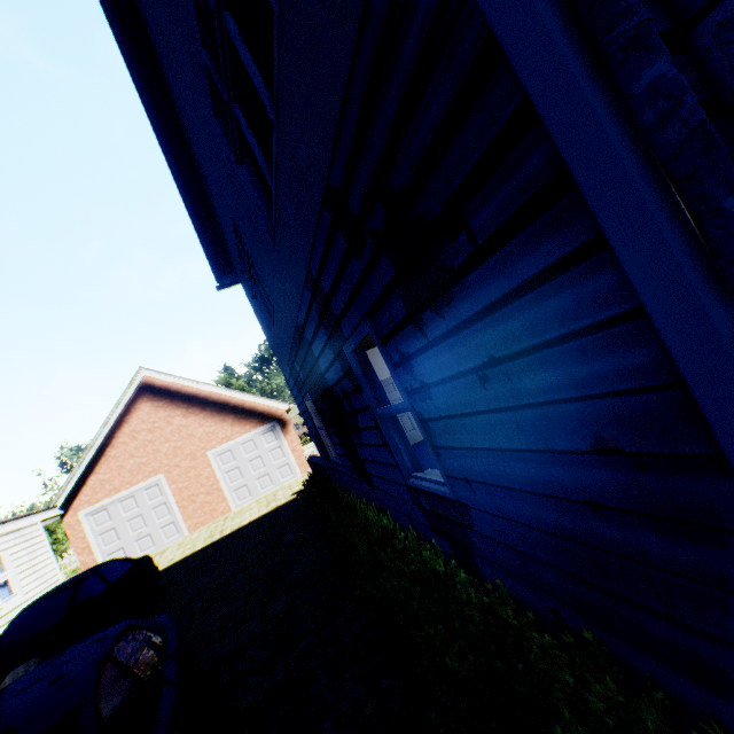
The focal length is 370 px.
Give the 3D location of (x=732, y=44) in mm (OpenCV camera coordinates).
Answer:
(1059, -936, 1064)

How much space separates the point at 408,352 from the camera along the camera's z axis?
2553mm

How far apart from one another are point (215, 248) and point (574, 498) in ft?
35.5

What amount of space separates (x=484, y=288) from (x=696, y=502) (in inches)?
40.7

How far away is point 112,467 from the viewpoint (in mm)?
16312

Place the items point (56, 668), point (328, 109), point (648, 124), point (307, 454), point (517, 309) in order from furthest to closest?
1. point (307, 454)
2. point (56, 668)
3. point (328, 109)
4. point (517, 309)
5. point (648, 124)

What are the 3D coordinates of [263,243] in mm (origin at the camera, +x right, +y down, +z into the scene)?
(-1561, -1854, 5520)

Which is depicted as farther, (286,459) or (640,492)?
(286,459)

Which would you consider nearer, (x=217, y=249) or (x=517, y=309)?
(x=517, y=309)

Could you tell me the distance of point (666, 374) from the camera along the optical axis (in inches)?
42.1

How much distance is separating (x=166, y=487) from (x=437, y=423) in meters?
17.8

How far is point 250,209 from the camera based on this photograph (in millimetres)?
5320

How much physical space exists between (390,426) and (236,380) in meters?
41.2

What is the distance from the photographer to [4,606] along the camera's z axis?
1080 cm

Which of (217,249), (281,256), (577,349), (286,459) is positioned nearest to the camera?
(577,349)

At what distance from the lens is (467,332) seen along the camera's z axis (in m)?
1.85

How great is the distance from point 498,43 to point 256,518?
1573 centimetres

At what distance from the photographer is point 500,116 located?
121cm

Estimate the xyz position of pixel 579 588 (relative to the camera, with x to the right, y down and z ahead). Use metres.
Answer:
(1.09, 1.14, 1.89)

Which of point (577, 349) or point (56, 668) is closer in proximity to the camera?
point (577, 349)

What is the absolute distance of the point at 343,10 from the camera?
1.69 m

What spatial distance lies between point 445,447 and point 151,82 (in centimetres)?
977

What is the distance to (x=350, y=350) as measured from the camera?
3.74 m
